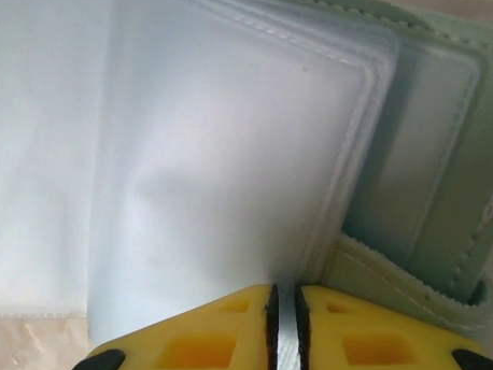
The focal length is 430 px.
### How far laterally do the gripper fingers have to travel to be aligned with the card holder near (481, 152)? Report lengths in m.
0.033 m to the right.

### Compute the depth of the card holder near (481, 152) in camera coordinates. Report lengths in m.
0.072 m.

